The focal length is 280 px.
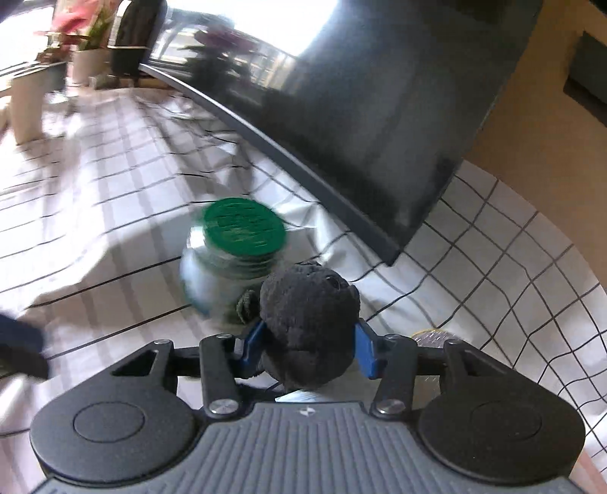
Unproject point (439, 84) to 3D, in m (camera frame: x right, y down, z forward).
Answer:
(0.086, -0.112, 0.146)

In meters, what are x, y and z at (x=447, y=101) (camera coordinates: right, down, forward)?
(0.089, -0.099, 0.147)

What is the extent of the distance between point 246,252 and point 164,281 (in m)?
0.10

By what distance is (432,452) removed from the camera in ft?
0.13

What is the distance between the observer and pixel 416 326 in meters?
0.25

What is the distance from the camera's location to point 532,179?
0.694 ft

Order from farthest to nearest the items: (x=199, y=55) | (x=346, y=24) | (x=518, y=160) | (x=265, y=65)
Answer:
(x=199, y=55)
(x=265, y=65)
(x=518, y=160)
(x=346, y=24)

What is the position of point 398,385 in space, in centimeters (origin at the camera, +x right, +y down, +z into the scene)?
(2.3, 3.3, 6.4)

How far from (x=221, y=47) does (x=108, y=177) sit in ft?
0.76

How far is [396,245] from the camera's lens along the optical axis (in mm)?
193

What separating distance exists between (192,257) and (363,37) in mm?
214

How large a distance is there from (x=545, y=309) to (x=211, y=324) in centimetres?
32.1

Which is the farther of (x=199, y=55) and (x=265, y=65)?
(x=199, y=55)

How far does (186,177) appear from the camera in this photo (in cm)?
26.7

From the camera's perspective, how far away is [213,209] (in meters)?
0.19

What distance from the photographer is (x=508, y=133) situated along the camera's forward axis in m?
0.22

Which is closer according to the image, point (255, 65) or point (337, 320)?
point (337, 320)

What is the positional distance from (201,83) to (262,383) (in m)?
0.41

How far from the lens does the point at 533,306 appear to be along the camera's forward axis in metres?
0.22

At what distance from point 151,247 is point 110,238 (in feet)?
0.13

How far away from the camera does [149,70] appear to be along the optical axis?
47.7 centimetres

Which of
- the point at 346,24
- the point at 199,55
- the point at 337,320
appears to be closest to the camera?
the point at 337,320

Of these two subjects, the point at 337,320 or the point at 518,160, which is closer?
the point at 337,320
